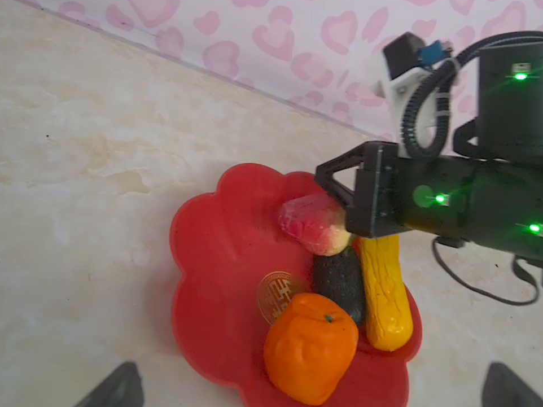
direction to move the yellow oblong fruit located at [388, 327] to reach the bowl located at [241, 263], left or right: left
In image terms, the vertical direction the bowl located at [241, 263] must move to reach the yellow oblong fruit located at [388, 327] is down.
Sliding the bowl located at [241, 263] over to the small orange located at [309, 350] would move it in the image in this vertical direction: down.
